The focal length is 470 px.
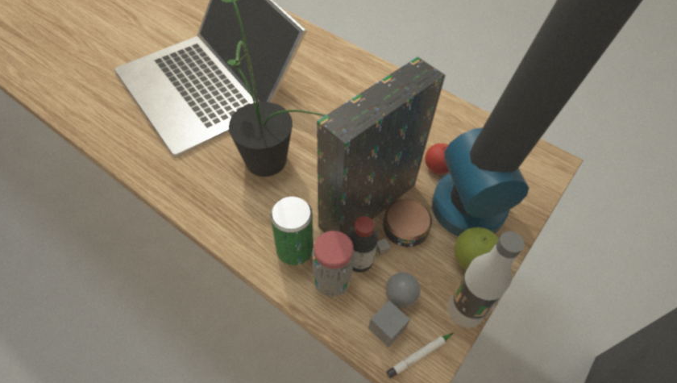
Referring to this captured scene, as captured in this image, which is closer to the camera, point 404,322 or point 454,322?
point 404,322

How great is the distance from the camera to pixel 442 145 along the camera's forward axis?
912 mm

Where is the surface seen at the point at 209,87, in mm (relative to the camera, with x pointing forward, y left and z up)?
(1047, 288, 232)

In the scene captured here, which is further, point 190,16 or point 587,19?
point 190,16

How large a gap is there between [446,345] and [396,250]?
182 mm

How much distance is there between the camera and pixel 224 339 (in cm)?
141.1

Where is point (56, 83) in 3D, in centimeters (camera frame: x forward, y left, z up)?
(105.9, 63.5, 24.4)

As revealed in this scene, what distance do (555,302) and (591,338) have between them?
14.0cm

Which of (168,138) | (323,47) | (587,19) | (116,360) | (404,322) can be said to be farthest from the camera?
(116,360)

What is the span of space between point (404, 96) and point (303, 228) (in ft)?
0.817

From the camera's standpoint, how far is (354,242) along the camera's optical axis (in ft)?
2.440

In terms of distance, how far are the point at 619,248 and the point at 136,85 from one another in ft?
5.252

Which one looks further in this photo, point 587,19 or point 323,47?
point 323,47

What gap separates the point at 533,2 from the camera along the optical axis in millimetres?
2477

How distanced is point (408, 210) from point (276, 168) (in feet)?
0.872

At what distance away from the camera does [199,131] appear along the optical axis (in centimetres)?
97.2

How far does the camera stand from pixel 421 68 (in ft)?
2.305

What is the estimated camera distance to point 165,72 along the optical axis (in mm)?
1072

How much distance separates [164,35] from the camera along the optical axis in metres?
1.167

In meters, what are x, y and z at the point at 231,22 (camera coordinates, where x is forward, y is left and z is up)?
(1.060, 0.241, 0.382)

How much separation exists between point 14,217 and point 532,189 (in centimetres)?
166.9

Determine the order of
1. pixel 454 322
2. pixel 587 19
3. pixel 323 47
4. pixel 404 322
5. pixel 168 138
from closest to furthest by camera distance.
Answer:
pixel 587 19, pixel 404 322, pixel 454 322, pixel 168 138, pixel 323 47

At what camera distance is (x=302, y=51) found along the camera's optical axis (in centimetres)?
114.9
